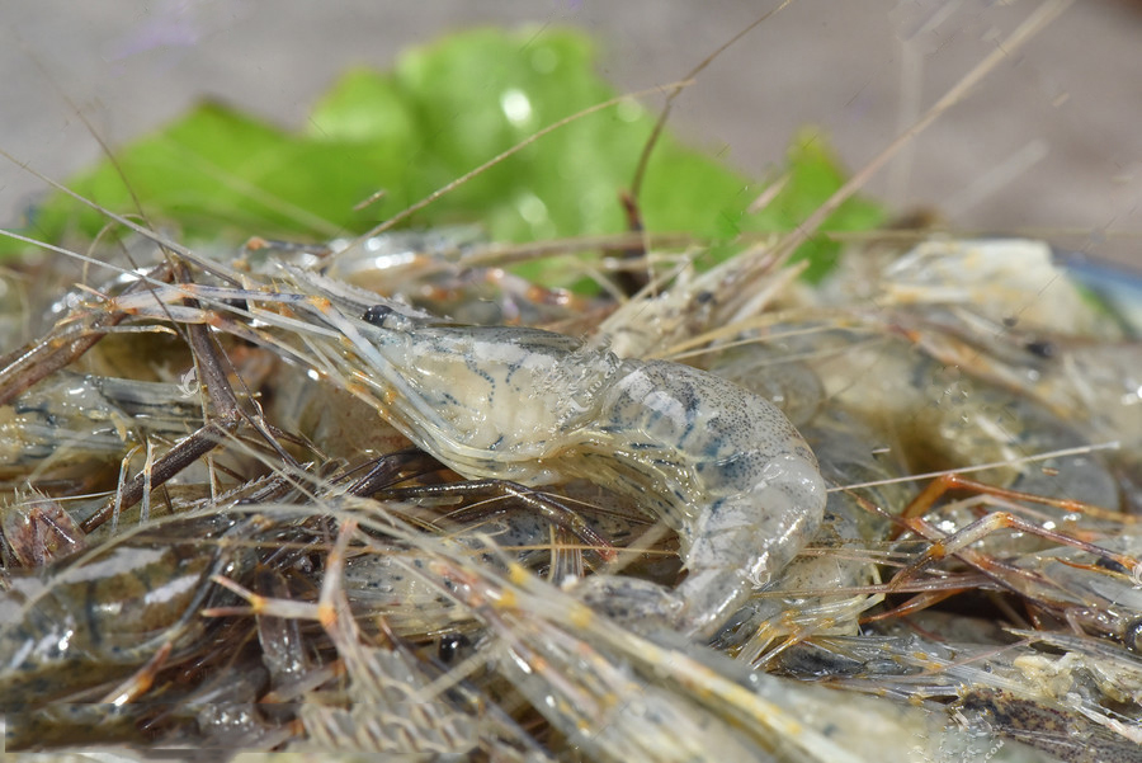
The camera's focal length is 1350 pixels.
<question>What is the depth value of the raw shrimp at pixel (580, 432)? (in centimeters) Answer in a sentence.</question>
<answer>That's 8.3 cm.</answer>
